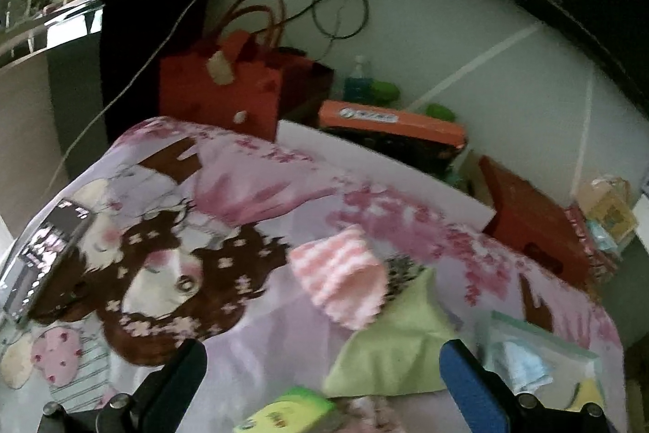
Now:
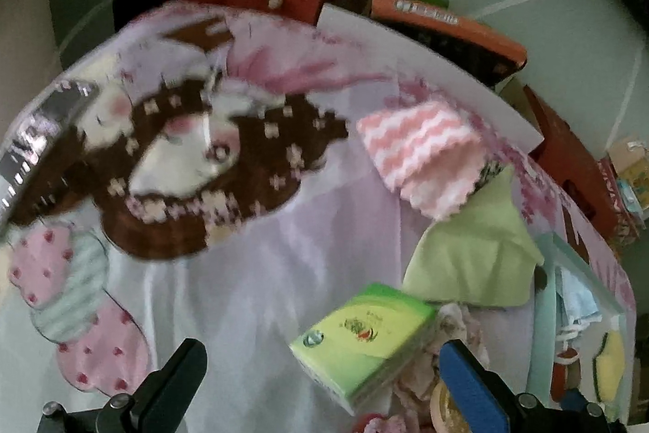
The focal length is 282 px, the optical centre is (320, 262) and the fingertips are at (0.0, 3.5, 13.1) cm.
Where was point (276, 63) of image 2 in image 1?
[234, 192]
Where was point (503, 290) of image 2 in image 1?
[428, 378]
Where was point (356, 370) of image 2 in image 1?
out of view
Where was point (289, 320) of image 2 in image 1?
[235, 411]
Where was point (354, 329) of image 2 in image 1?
[275, 419]
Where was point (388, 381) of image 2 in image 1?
out of view
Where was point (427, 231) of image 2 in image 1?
[351, 337]
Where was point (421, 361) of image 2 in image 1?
out of view
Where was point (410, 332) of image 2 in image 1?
[310, 422]
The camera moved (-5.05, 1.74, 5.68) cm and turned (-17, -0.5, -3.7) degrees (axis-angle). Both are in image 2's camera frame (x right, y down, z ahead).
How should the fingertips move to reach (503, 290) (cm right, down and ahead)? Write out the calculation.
Same point in image 1: (428, 378)
Lens distortion: too large to triangulate
Estimated depth ≈ 19.0 cm
Right of the camera ≈ 14.6 cm
Down from the camera ≈ 2.2 cm
From the fingertips = (right, down, depth) − fingertips = (14.6, 2.2, 19.0) − (0.0, 3.5, 13.1) = (14.6, -1.3, 5.9) cm
Between the fingers? no
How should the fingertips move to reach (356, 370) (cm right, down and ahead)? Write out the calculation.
Same point in image 1: out of view, so can't triangulate
Estimated depth ≈ 11.3 cm
Right of the camera ≈ 1.5 cm
Down from the camera ≈ 4.6 cm
From the fingertips = (right, down, depth) − fingertips = (1.5, 4.6, 11.3) − (0.0, 3.5, 13.1) = (1.5, 1.1, -1.8) cm
Between the fingers? yes
